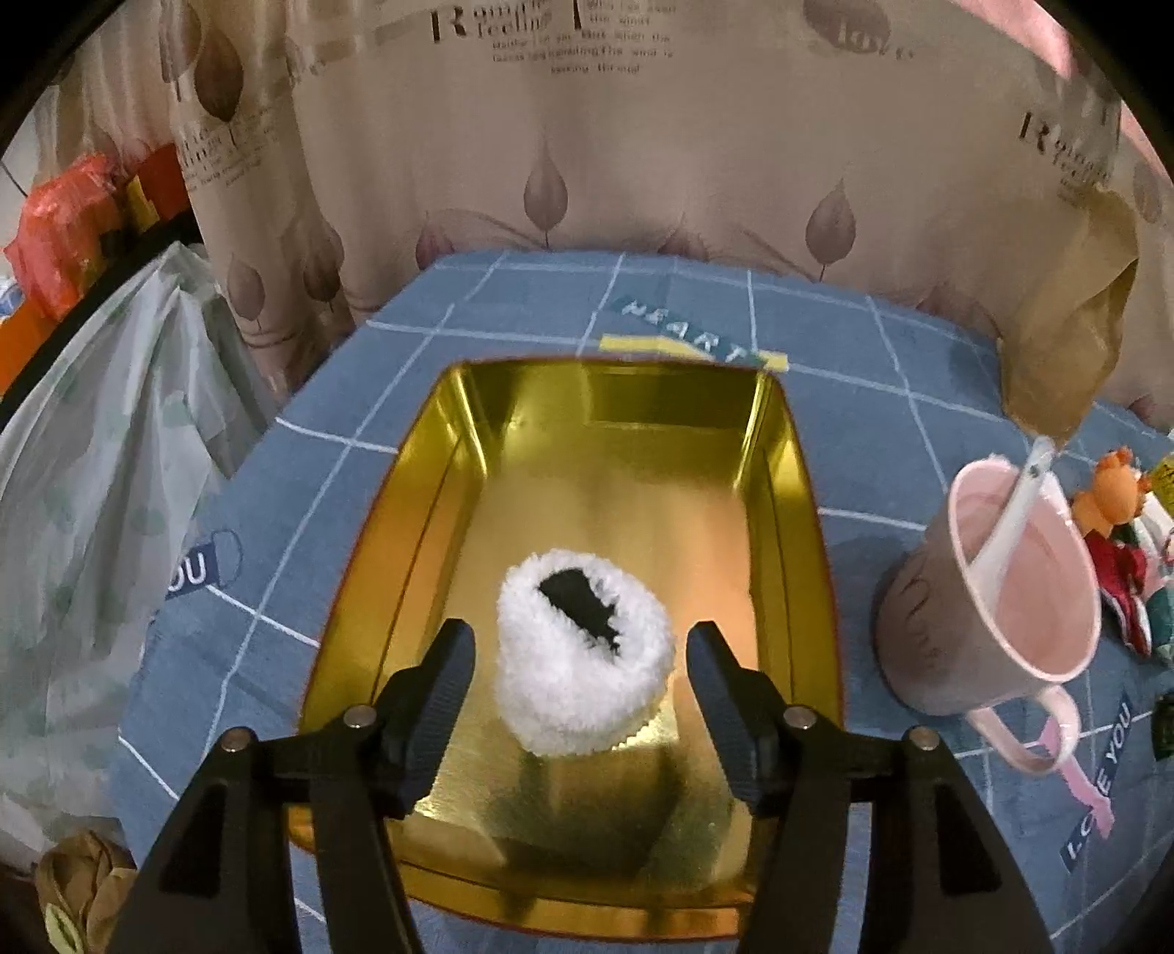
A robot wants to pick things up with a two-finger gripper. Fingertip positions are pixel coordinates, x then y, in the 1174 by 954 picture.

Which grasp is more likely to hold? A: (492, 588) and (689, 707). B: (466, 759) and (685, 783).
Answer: A

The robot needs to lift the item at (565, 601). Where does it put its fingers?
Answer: [[469, 693], [694, 638]]

